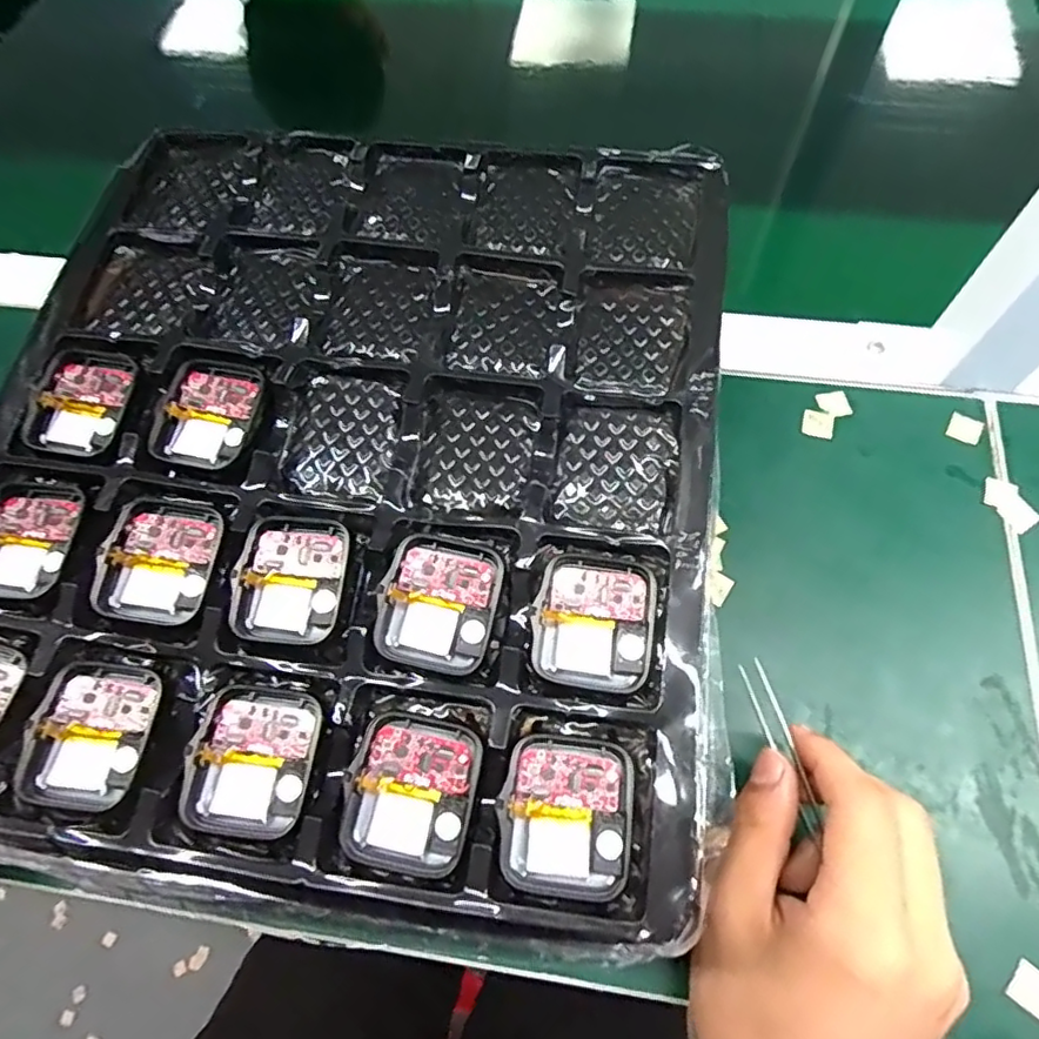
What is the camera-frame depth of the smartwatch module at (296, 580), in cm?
22.3
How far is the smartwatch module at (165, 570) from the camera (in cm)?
22.6
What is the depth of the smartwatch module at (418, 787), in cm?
19.9
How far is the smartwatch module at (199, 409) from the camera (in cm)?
24.7
